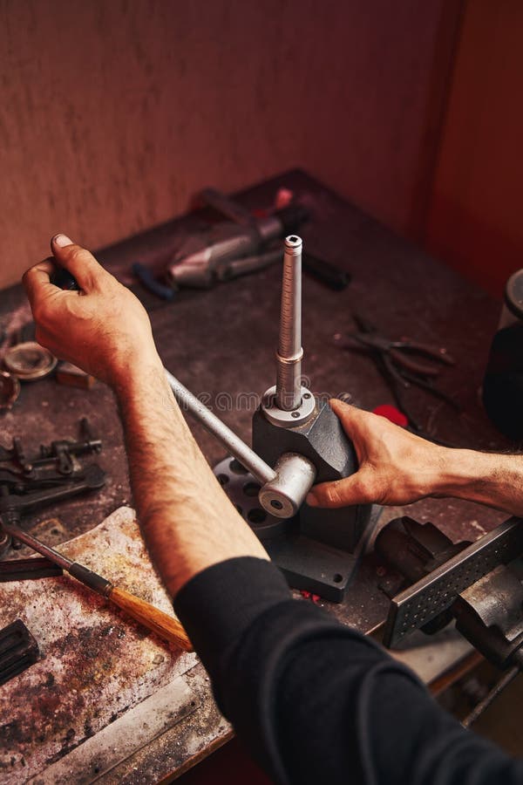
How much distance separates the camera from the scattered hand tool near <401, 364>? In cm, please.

137.9 cm or so.

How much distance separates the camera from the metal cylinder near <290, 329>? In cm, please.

99.5 cm or so.

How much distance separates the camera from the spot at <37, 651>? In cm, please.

108.2 cm or so.

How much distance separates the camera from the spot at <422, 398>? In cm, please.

134.7 cm or so.

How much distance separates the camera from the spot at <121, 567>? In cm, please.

115.2 cm or so.

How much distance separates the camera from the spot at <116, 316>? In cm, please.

104.7 cm or so.

